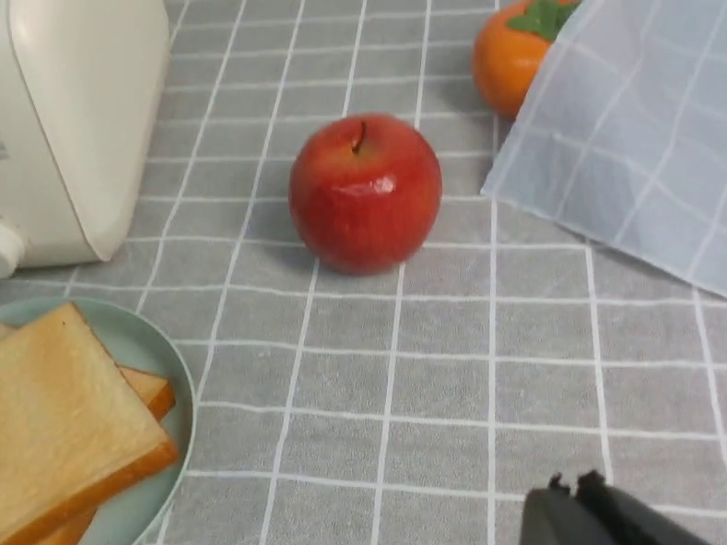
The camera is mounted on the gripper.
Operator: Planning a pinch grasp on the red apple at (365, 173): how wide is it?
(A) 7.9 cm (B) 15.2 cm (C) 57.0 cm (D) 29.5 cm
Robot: A
